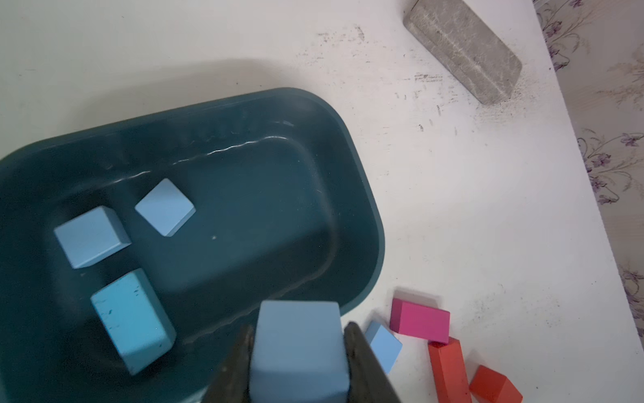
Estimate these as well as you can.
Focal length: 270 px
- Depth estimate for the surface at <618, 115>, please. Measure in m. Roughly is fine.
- 0.47 metres.
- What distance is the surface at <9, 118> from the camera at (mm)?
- 188 millimetres.
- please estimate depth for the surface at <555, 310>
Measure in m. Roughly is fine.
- 0.38 metres.
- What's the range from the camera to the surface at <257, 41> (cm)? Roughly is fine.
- 27 centimetres.
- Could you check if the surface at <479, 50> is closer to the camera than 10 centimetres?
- No.
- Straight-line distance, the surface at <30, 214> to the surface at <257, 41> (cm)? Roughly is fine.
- 23 centimetres.
